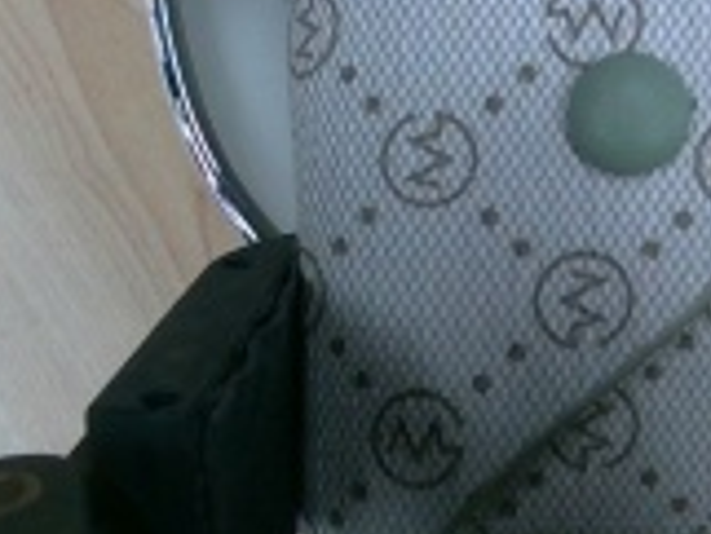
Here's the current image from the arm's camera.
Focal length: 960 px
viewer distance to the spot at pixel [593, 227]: 7.5 cm
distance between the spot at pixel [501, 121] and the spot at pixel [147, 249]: 14.7 cm
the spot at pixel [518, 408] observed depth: 7.8 cm
